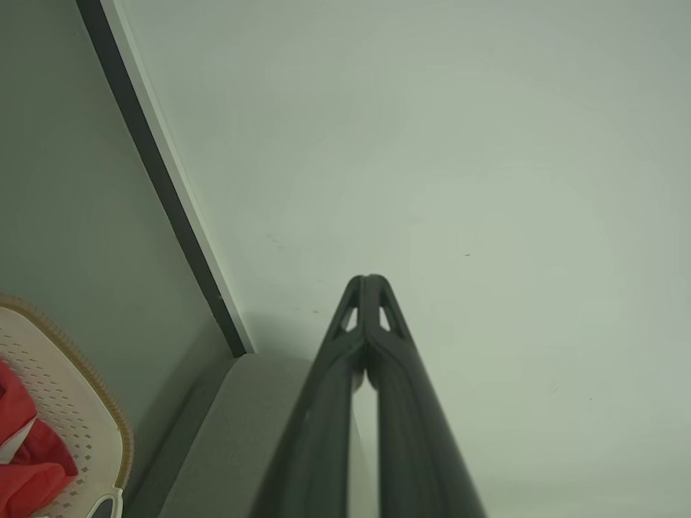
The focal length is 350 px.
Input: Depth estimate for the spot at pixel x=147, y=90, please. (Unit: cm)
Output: 55 centimeters
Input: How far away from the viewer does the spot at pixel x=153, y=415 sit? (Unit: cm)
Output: 63 centimeters
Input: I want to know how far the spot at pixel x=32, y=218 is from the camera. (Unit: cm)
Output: 44 centimeters
